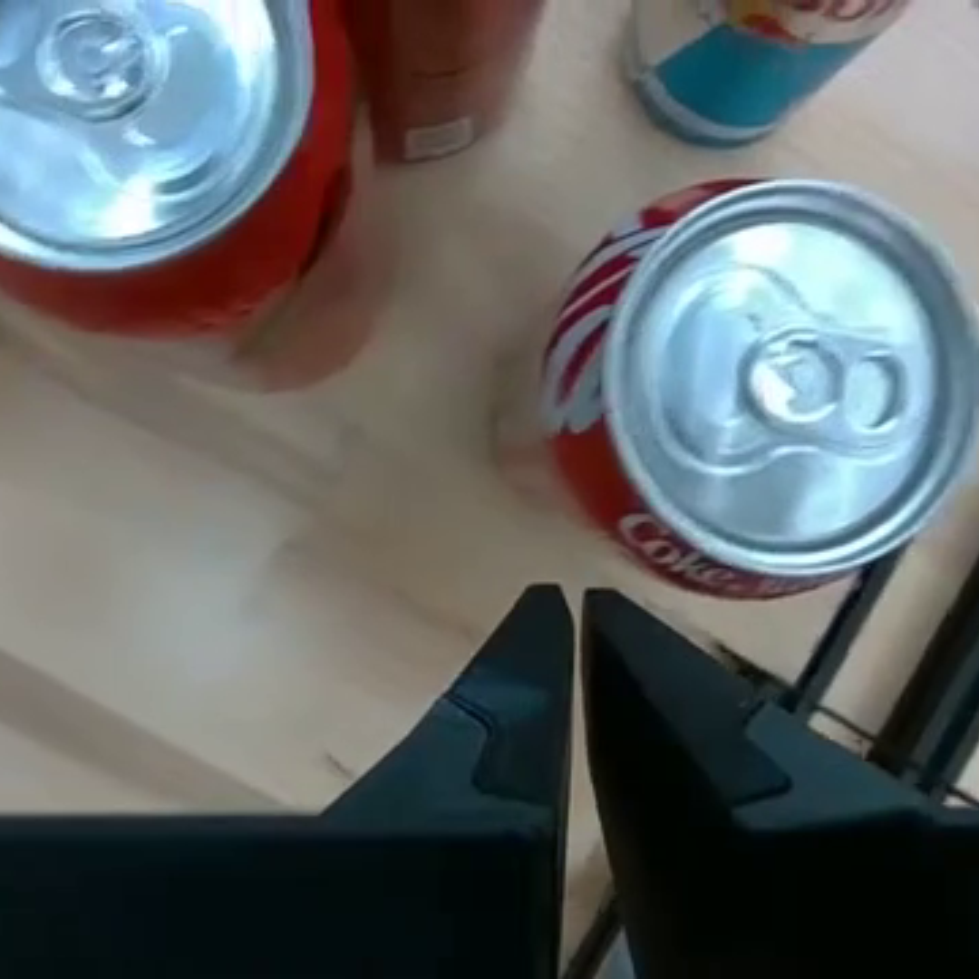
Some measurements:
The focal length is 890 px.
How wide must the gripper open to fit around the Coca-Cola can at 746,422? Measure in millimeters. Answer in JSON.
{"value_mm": 61}
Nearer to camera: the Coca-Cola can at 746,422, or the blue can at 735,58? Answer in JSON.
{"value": "Coca-Cola can"}
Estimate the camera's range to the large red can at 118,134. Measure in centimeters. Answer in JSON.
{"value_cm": 11.2}
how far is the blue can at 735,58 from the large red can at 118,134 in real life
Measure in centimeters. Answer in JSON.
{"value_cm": 13.8}
